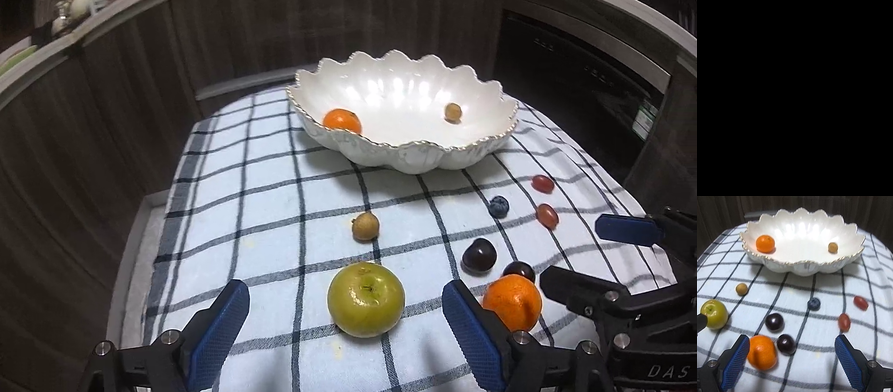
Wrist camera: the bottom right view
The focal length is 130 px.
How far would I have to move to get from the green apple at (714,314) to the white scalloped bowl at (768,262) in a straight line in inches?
about 4.6 inches

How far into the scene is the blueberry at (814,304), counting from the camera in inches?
about 8.4 inches

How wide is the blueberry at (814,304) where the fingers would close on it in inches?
about 0.8 inches

